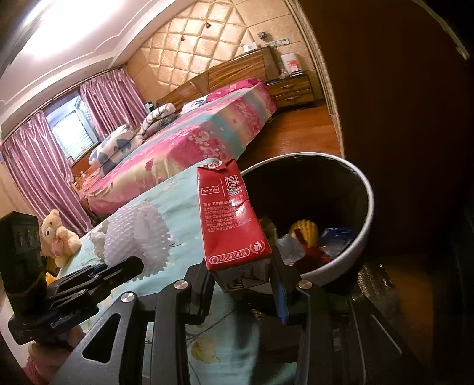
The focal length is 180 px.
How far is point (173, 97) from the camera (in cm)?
227.6
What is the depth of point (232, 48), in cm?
171.9
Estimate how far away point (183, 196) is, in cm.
34.7
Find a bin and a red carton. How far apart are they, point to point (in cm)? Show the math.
Bin: at (320, 187), depth: about 22.5 cm
Red carton: at (237, 250), depth: about 8.6 cm
Gap across the image: about 11.4 cm
Depth gap = 22.5 - 8.6 = 13.9 cm
Distance = sqrt(gap across the image^2 + depth gap^2) = sqrt(11.4^2 + 13.9^2) = 18.0 cm
